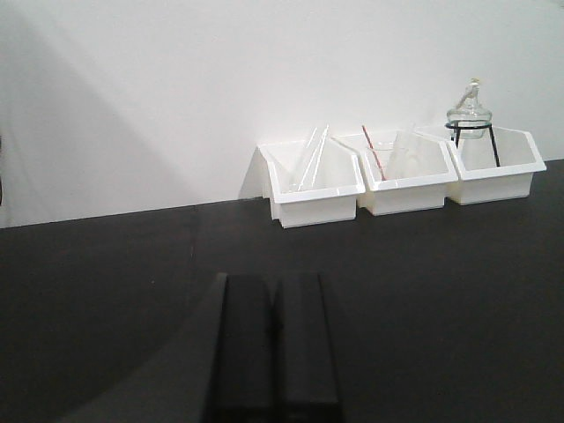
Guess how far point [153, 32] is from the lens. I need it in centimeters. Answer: 81.0 cm
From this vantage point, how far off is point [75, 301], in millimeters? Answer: 548 mm
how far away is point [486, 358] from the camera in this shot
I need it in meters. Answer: 0.385 m
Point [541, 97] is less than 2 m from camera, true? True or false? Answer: true
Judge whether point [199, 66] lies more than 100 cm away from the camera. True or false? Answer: false
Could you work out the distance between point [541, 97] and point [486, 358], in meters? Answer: 0.796 m
